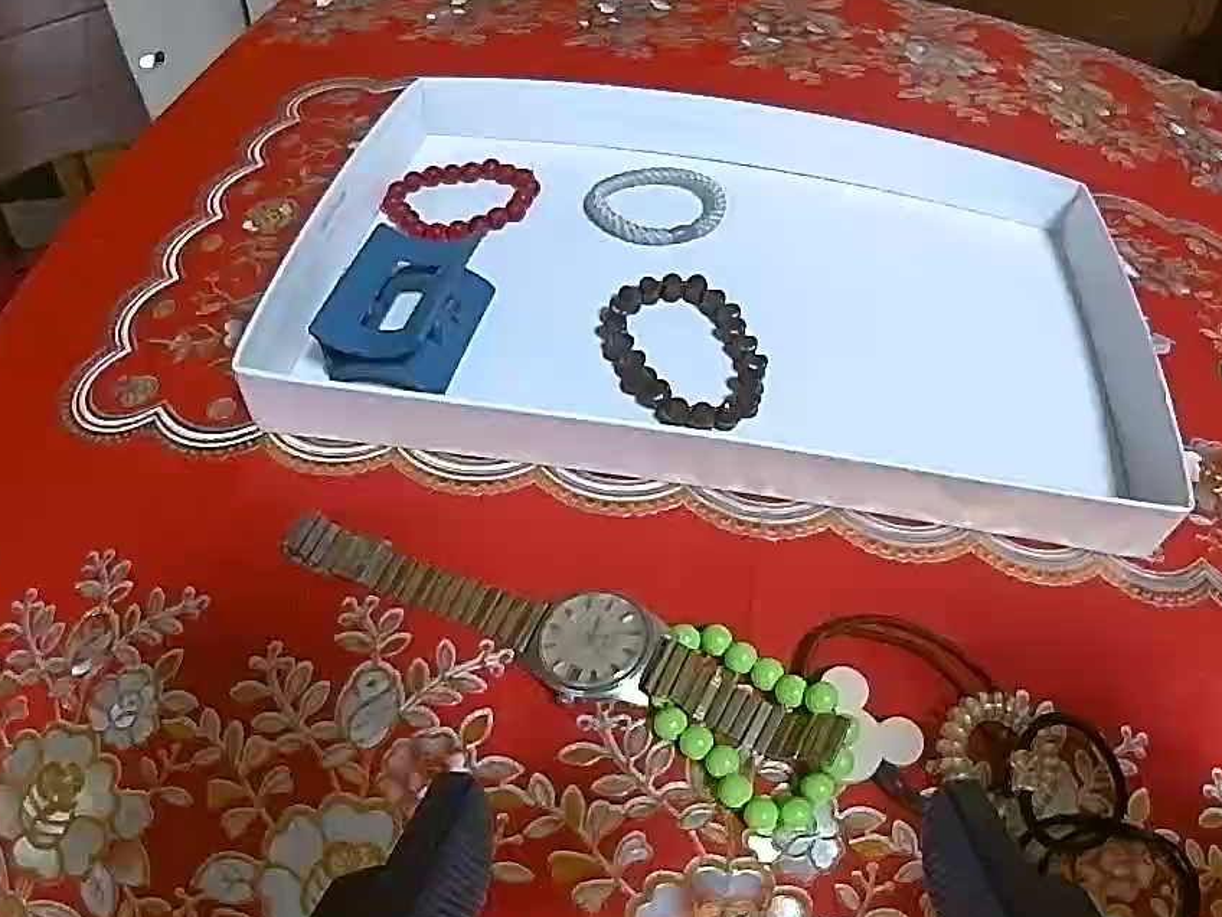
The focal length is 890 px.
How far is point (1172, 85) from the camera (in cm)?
57.4
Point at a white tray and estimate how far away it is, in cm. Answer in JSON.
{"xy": [943, 309], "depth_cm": 36.0}
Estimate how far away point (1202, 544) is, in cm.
31.6
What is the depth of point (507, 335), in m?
0.321
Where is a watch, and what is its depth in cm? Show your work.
Position in the image: (598, 648)
Edge pixels: (550, 689), (581, 591)
Size in pixels = √((581 - 550)² + (689 - 591)²) = 103 px
True size ≈ 3.1 cm
Depth = focal length × true size / size in pixels = 890 × 3.1 / 103 = 26.8 cm
